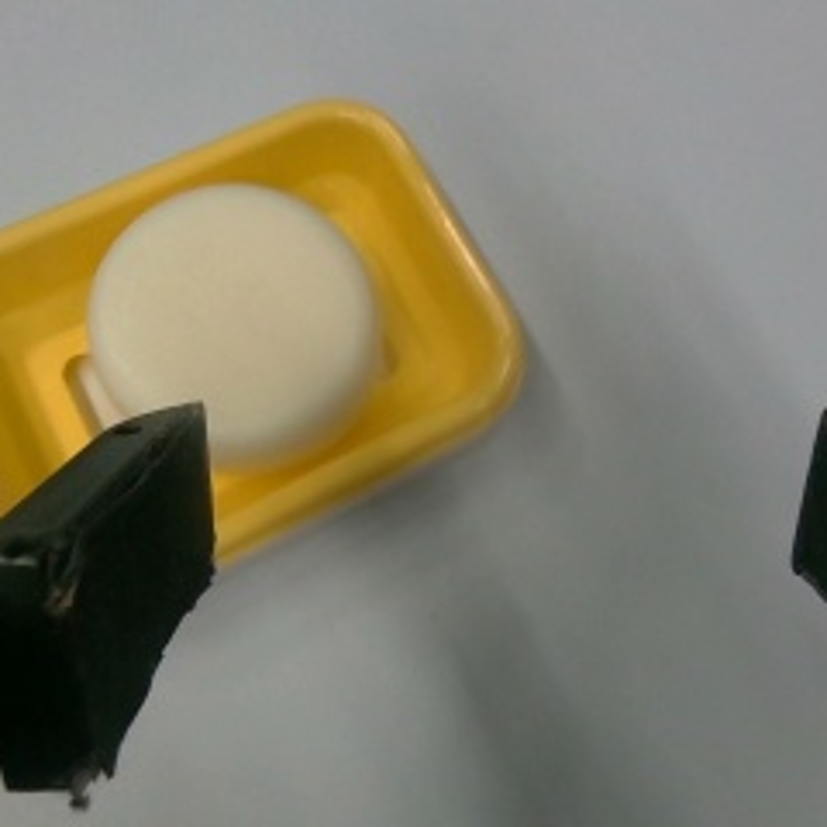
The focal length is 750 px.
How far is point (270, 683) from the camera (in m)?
0.189
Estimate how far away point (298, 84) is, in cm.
23.2
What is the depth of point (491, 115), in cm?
23.5
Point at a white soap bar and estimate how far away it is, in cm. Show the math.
Location: (236, 315)
Edge pixels: (112, 251), (365, 392)
Apparent size = sqrt((365 - 112)^2 + (392 - 251)^2) = 290 px
True size: about 6.3 cm
Depth = focal length * true size / apparent size = 750 * 6.3 / 290 = 16.3 cm
